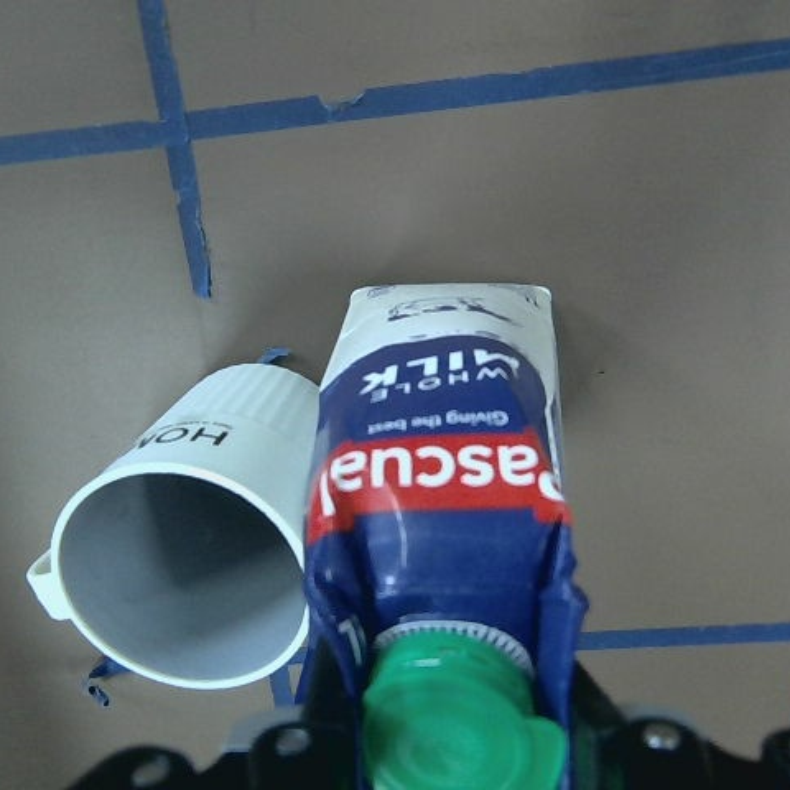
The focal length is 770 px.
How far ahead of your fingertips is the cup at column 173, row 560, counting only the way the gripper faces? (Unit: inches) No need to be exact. 5
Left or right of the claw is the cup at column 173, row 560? left
